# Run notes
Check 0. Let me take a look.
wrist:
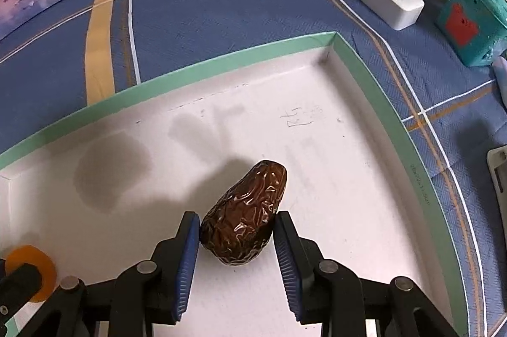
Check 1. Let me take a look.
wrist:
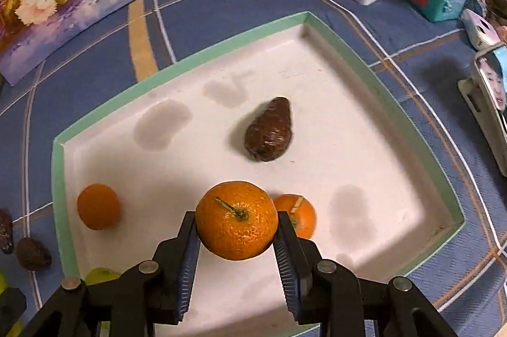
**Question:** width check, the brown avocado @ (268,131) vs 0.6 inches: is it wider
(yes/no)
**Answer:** yes

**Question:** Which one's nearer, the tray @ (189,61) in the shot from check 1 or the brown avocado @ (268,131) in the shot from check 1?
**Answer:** the brown avocado

